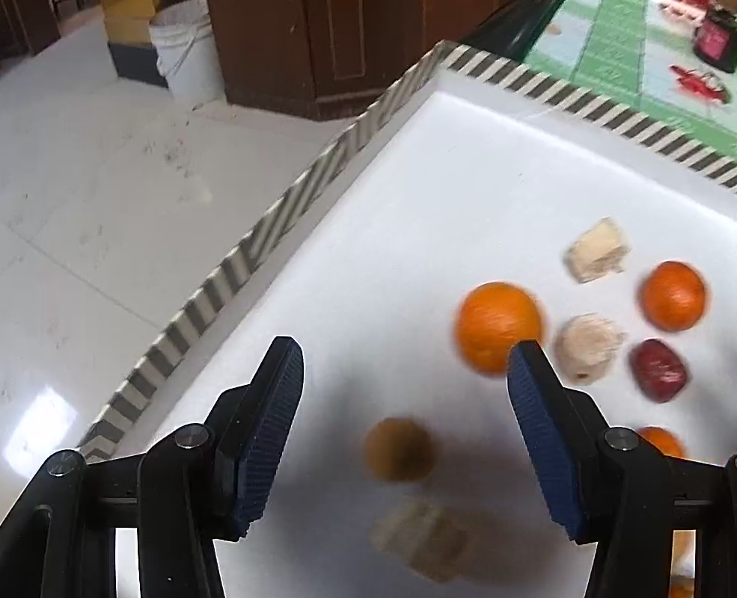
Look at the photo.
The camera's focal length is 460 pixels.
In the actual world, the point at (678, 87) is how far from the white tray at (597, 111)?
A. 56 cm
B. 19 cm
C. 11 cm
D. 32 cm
B
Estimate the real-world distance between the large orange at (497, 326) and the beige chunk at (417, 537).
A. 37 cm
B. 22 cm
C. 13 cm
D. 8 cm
D
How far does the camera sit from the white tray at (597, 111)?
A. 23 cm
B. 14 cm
A
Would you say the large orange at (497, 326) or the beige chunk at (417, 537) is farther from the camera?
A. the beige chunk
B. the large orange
B
